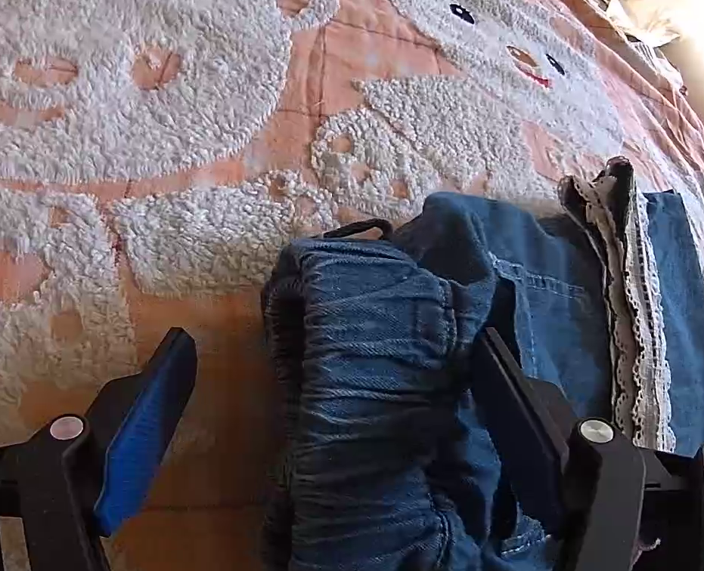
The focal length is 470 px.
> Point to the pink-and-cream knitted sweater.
There isn't a pink-and-cream knitted sweater in this view.
> Distance of the point at (20, 158) relative to the point at (126, 163) (centimetres)? Tell me briefly.
Around 4.0 centimetres, point to point.
> depth from camera for the point at (226, 462)
(Unit: centimetres) Tell me briefly.
Depth: 12.5 centimetres.
> Find the pants and give the pixel.
(389, 420)
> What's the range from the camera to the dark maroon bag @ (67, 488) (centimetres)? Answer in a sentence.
I can't tell, because I don't see any dark maroon bag.
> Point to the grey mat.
I can't find the grey mat in this picture.
> Work out whether the point at (403, 192) or the bed @ (25, 117) is the more distant one. Tell me briefly.
The point at (403, 192) is deeper.
